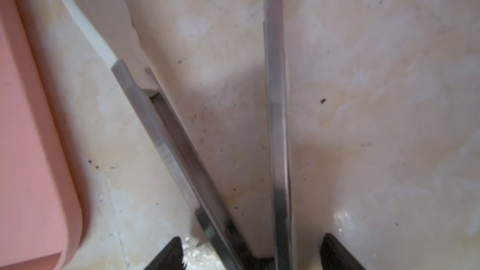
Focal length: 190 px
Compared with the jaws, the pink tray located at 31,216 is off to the left.
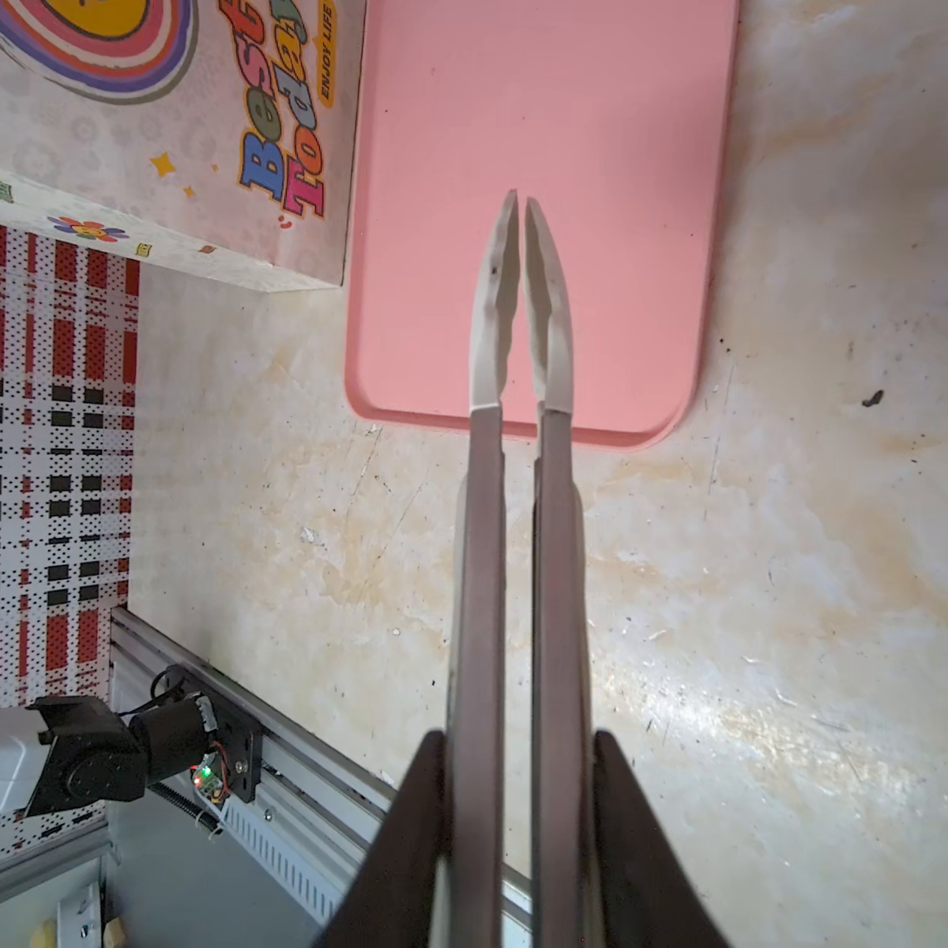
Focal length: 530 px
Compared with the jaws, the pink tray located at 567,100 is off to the right.
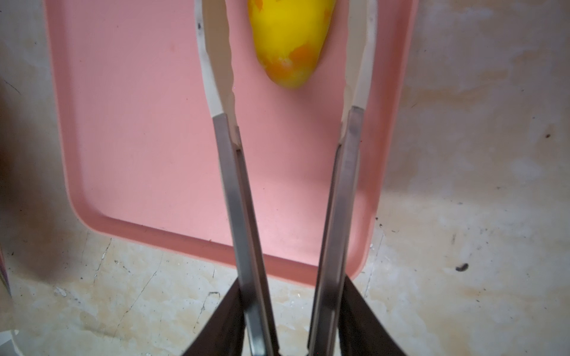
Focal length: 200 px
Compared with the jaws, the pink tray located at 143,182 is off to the left.
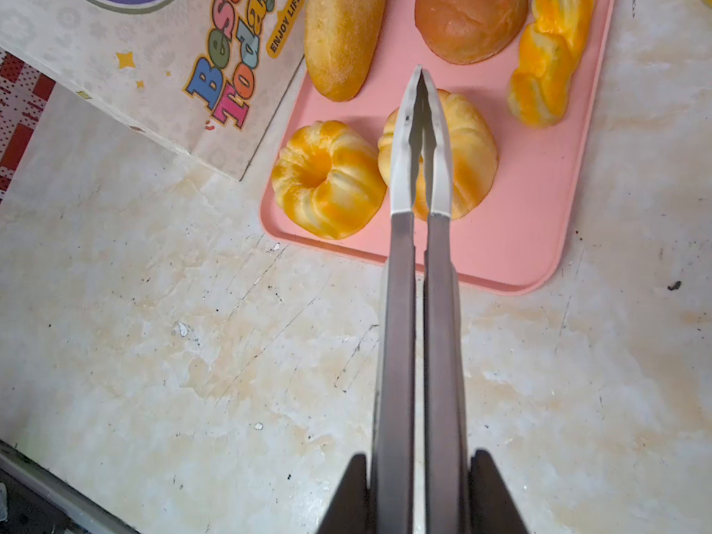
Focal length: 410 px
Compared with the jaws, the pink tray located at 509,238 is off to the right.
